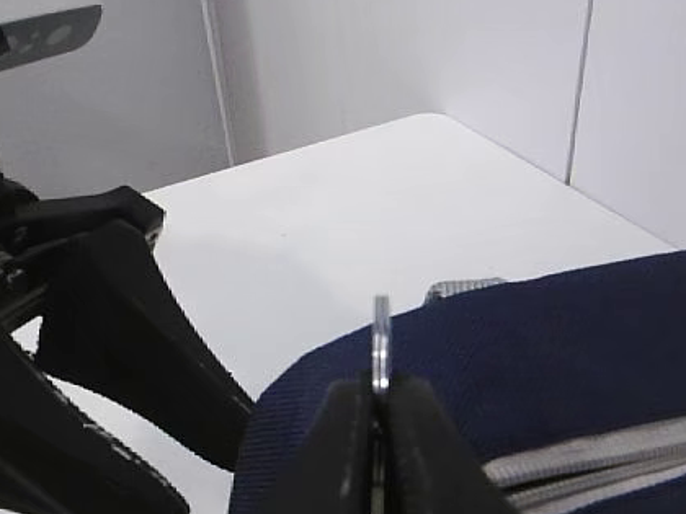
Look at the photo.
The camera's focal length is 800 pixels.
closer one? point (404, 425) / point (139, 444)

Point (404, 425).

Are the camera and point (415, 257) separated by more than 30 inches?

No.

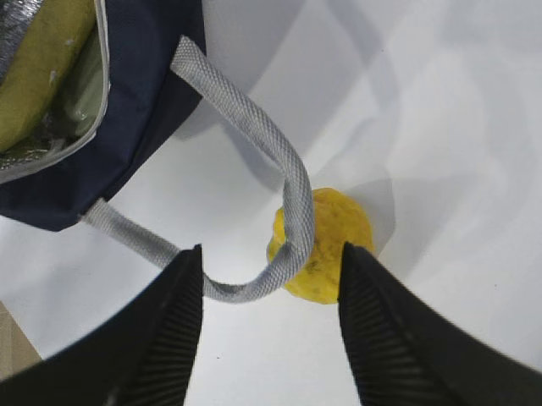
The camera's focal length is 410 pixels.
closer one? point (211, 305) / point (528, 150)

Point (528, 150).

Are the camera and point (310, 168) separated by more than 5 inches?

Yes.

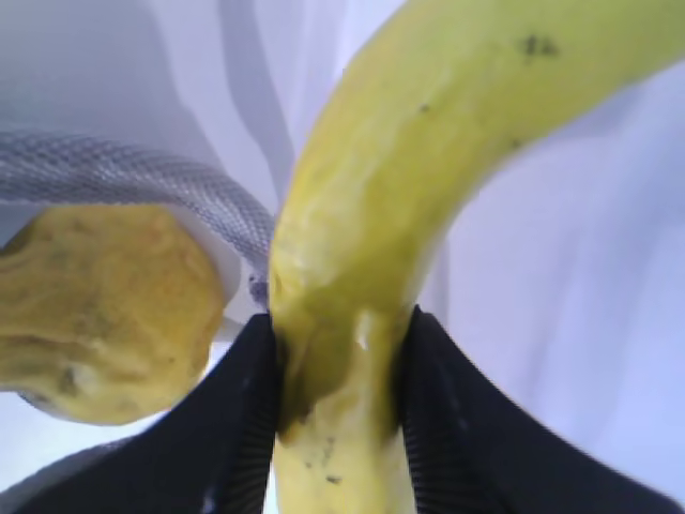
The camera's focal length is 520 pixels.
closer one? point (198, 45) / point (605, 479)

Point (605, 479).

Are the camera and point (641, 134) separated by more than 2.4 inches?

Yes.

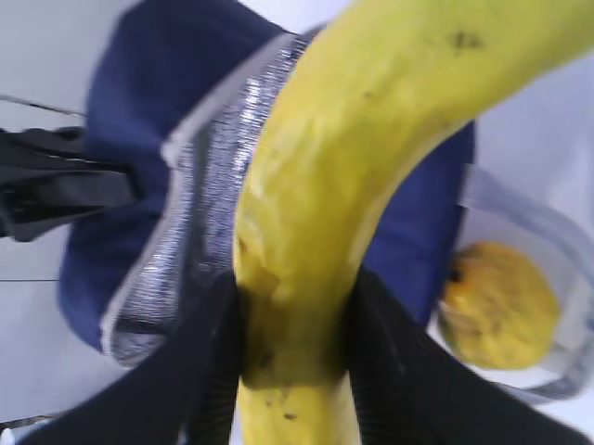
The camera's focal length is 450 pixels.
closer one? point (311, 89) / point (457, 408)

Point (457, 408).

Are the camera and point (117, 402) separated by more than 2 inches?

Yes.

